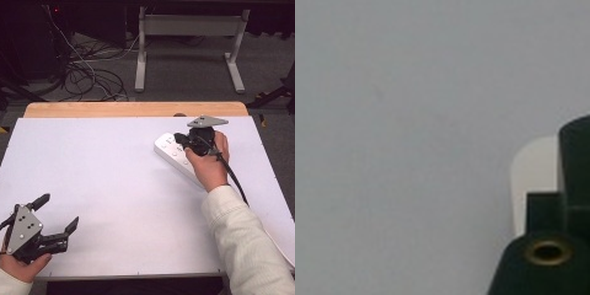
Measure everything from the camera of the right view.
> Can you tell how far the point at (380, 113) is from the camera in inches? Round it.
10
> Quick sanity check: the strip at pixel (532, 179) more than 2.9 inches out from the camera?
Yes.
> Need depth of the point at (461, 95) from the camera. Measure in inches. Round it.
10
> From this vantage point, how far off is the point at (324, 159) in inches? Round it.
10
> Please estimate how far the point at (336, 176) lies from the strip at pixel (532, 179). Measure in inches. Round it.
4
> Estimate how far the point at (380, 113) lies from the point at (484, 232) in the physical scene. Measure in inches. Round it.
3
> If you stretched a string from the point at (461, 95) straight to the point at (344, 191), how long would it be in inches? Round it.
3
